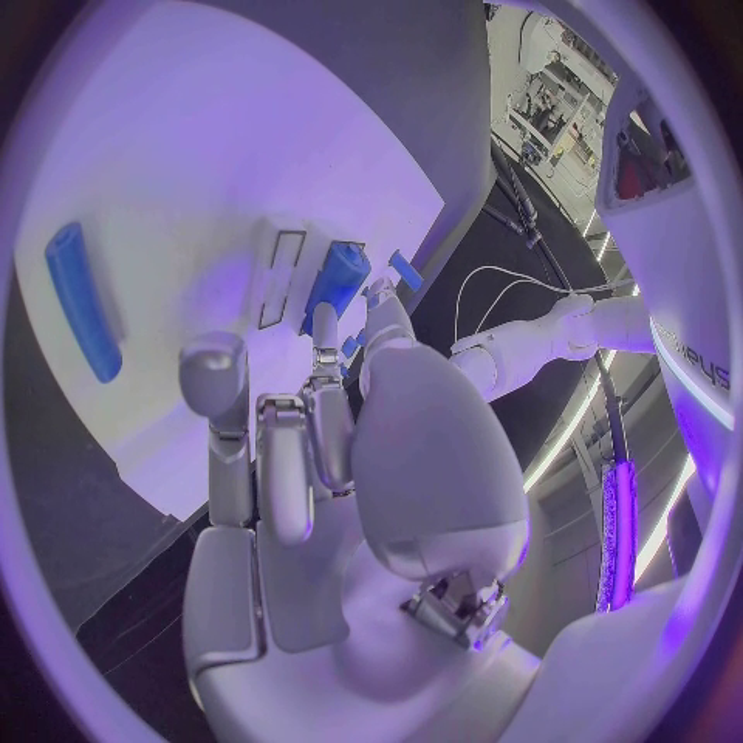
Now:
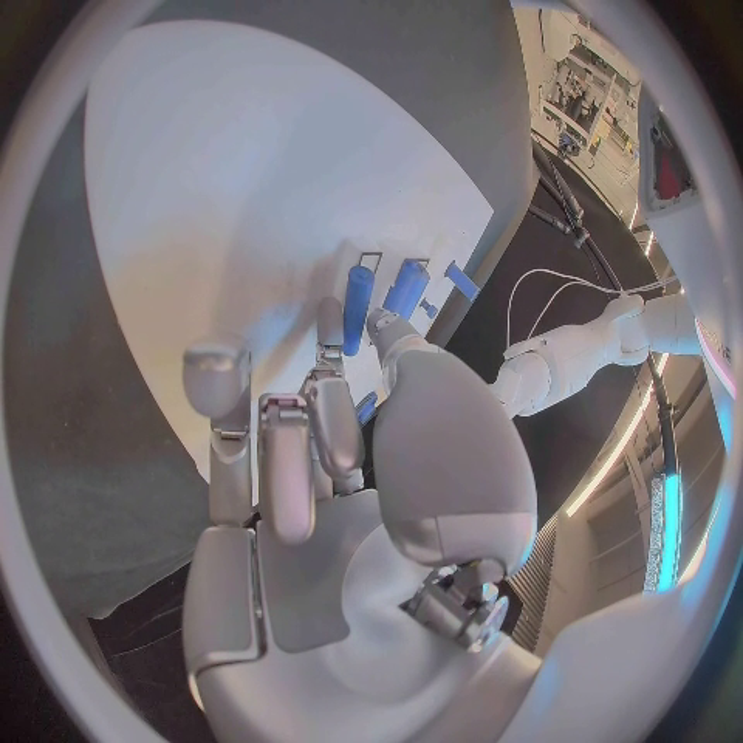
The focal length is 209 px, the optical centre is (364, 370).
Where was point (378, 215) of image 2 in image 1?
[304, 192]
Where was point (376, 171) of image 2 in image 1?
[302, 140]
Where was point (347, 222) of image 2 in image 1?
[265, 197]
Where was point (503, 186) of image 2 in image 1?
[457, 180]
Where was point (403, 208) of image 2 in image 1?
[336, 185]
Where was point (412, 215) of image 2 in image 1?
[348, 195]
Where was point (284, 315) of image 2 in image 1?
[194, 302]
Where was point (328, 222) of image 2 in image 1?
[242, 196]
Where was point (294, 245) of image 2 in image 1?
[201, 223]
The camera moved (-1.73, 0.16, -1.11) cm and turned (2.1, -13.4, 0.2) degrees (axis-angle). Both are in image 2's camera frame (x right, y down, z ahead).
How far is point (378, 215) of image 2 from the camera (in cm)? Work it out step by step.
In image 1: (304, 192)
Lens distortion: too large to triangulate
Depth: about 11.0 cm
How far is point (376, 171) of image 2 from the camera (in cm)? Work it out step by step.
In image 1: (302, 140)
Lens distortion: too large to triangulate
Depth: about 8.8 cm
